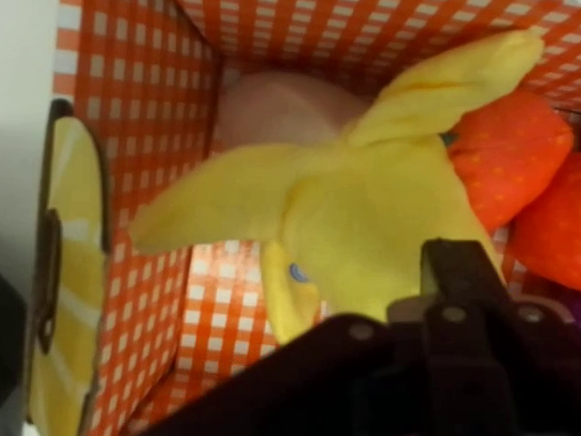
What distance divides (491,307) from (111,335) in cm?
12.2

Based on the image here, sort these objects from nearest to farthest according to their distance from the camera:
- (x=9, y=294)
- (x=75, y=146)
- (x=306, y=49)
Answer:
(x=75, y=146)
(x=306, y=49)
(x=9, y=294)

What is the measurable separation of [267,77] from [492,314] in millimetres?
137

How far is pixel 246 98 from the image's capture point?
0.779 feet

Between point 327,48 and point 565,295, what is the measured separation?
133 millimetres

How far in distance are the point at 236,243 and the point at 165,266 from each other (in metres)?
0.035

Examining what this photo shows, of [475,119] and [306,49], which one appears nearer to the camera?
[475,119]

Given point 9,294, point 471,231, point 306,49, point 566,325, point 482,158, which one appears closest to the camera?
point 566,325

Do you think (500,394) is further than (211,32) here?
No

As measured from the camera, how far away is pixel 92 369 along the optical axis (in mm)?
141

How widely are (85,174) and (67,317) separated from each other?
33 millimetres

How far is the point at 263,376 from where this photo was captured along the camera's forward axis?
0.108 meters

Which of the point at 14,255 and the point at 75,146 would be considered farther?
the point at 14,255

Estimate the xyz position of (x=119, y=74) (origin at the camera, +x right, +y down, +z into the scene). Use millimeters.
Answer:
(-46, -39, 182)

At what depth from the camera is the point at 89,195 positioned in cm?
14.2

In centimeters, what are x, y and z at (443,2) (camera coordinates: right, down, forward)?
(4.0, -5.6, 17.2)

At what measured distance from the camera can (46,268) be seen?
16.5cm

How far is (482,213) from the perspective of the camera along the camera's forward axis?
209 mm

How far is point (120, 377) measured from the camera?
0.221 meters

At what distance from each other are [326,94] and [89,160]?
0.342ft

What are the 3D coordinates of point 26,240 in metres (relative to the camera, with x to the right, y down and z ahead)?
(-0.103, 0.009, 0.268)

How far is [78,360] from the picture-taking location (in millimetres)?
147

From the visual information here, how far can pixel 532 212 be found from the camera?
22.6 cm
